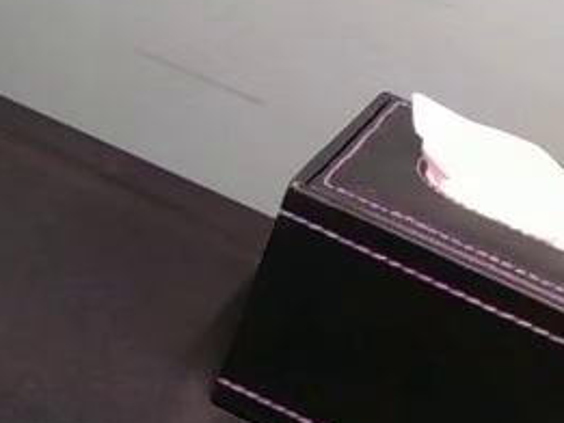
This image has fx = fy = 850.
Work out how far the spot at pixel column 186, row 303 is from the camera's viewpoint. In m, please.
0.361 metres

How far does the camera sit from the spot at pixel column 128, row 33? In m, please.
0.724 metres

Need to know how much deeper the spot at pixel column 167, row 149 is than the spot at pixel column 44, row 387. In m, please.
0.458 metres

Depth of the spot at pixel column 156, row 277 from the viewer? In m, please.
0.370 metres

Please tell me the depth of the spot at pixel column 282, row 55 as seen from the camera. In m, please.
0.683 metres

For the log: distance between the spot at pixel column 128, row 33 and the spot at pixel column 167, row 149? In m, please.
0.105 metres

